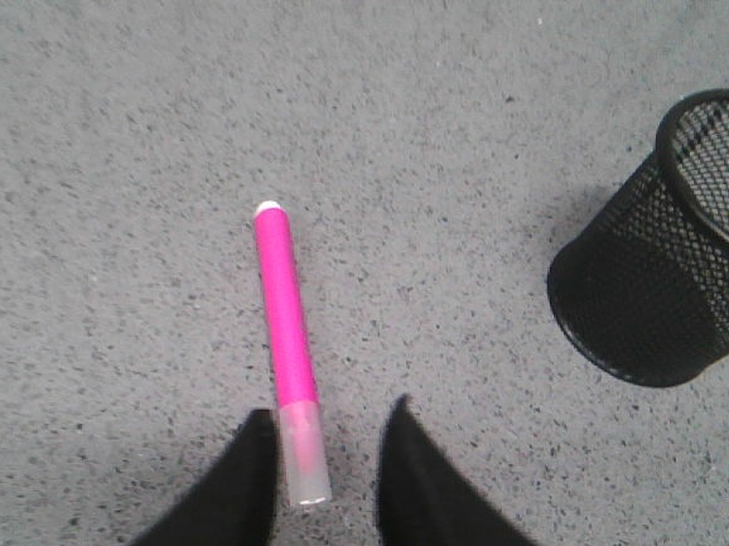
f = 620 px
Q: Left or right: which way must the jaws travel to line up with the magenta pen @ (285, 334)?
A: Left
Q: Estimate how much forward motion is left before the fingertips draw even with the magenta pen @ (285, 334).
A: Approximately 13.0 cm
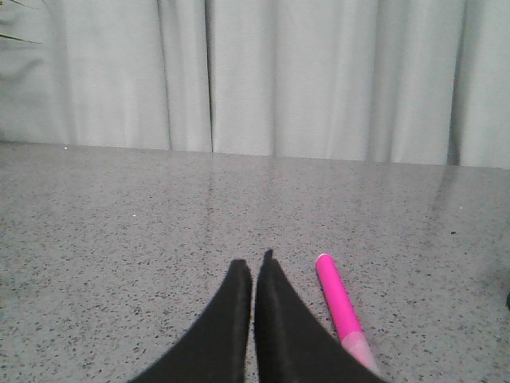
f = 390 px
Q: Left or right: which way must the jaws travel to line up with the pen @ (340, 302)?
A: Right
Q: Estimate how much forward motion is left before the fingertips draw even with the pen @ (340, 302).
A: Approximately 12.3 cm
